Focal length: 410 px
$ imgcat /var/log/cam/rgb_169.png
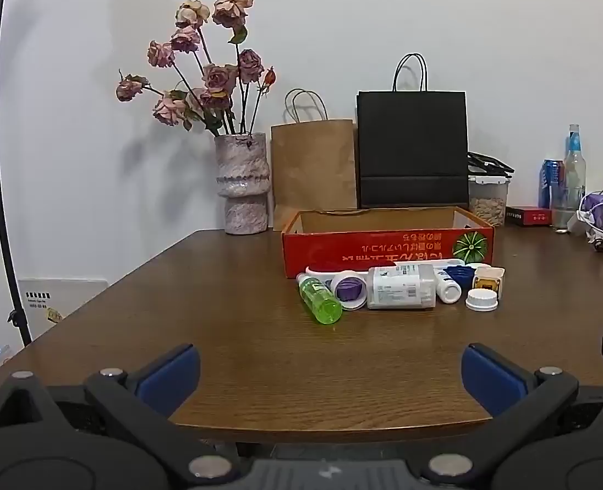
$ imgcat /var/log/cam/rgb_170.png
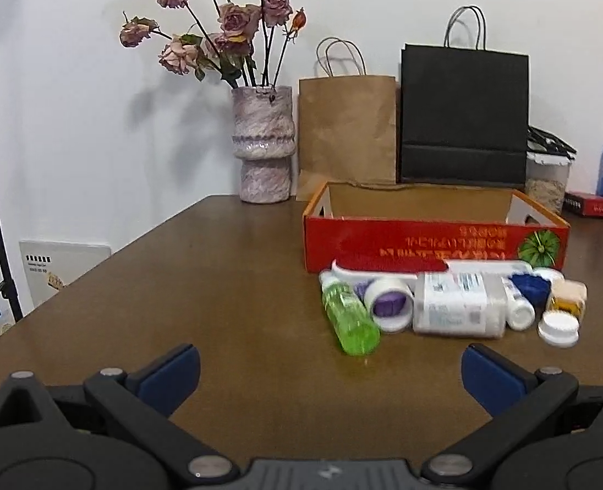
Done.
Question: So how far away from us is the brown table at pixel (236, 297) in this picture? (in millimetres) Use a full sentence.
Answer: The camera's distance to the brown table at pixel (236, 297) comes out to 440mm.

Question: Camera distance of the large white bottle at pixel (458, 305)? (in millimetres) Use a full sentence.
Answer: The distance between the lens and the large white bottle at pixel (458, 305) is 329mm.

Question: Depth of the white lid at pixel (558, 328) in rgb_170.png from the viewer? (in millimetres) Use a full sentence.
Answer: The distance between the lens and the white lid at pixel (558, 328) in rgb_170.png is 315mm.

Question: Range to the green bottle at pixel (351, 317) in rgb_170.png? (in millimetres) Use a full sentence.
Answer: From the lens, the green bottle at pixel (351, 317) in rgb_170.png is about 335mm away.

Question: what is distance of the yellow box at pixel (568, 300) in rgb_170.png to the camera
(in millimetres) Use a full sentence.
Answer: Looking through the camera, the yellow box at pixel (568, 300) in rgb_170.png is about 335mm away.

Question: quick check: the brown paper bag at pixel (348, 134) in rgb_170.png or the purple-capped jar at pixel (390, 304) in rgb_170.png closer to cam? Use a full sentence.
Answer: Comparing how far the brown paper bag at pixel (348, 134) in rgb_170.png and the purple-capped jar at pixel (390, 304) in rgb_170.png are from the camera, the nearer is the purple-capped jar.

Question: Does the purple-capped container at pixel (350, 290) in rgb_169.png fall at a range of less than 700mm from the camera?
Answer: Yep

